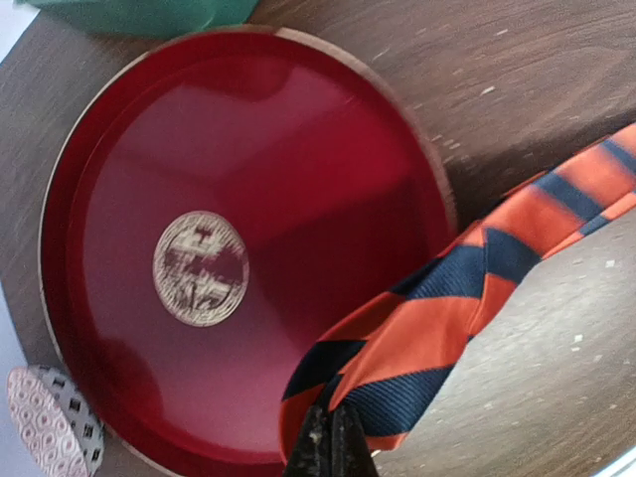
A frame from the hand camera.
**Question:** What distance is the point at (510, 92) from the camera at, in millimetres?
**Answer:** 166 millimetres

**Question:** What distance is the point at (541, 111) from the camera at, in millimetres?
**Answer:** 163 millimetres

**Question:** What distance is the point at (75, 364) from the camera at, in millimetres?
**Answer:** 203 millimetres

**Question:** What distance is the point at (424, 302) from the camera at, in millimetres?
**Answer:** 110 millimetres

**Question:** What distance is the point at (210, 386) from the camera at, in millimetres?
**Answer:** 201 millimetres

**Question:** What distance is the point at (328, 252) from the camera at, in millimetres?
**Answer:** 184 millimetres

